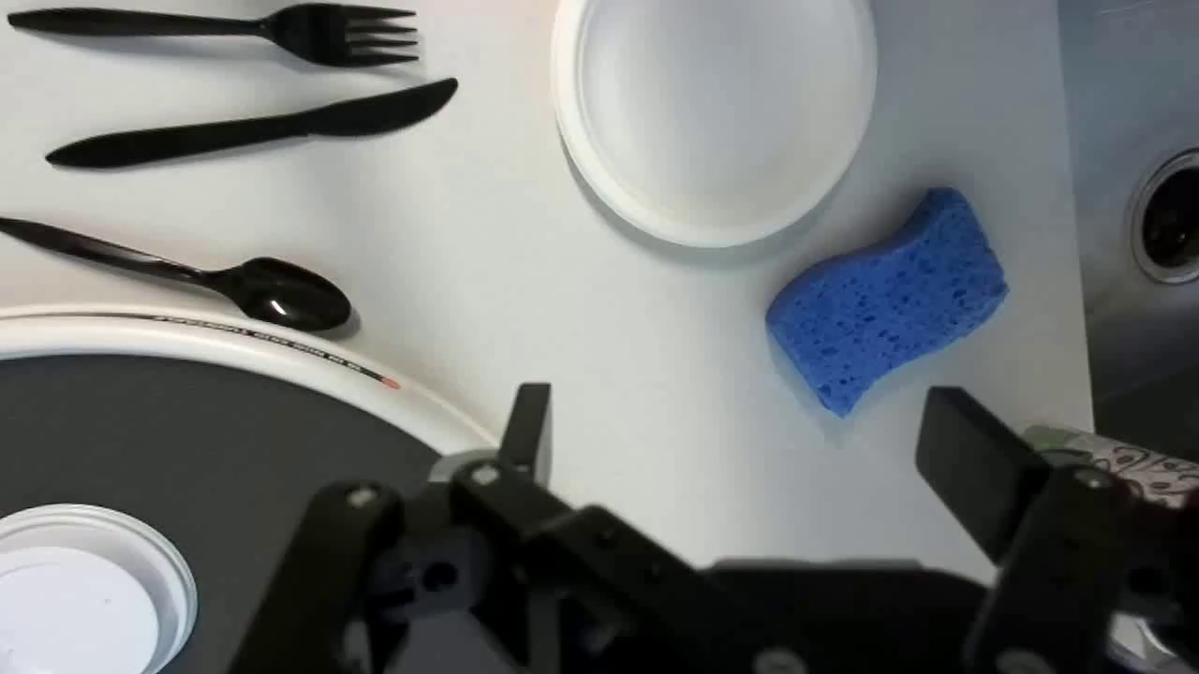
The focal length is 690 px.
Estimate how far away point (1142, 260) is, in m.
0.61
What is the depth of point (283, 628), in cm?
8.2
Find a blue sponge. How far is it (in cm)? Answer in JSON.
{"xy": [888, 300], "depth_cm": 34.1}
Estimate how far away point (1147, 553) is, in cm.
10.9
